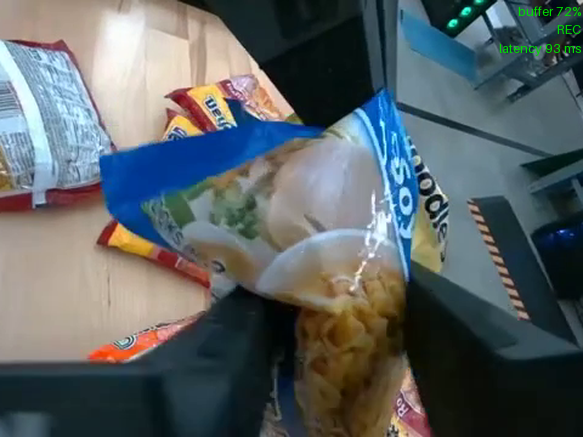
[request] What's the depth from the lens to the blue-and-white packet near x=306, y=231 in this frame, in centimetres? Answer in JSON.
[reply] {"estimate_cm": 7.9}
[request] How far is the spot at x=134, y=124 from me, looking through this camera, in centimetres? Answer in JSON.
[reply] {"estimate_cm": 36.3}
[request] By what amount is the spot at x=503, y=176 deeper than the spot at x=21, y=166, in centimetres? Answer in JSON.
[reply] {"estimate_cm": 234.3}
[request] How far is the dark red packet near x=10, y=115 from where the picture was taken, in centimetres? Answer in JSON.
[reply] {"estimate_cm": 26.3}
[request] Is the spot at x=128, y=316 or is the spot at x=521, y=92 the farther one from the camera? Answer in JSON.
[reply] {"estimate": "spot at x=521, y=92"}
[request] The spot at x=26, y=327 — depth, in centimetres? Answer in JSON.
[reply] {"estimate_cm": 25.8}
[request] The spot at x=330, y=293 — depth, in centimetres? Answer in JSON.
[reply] {"estimate_cm": 7.8}
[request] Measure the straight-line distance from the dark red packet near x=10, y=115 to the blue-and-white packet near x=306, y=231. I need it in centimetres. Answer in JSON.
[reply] {"estimate_cm": 27.5}
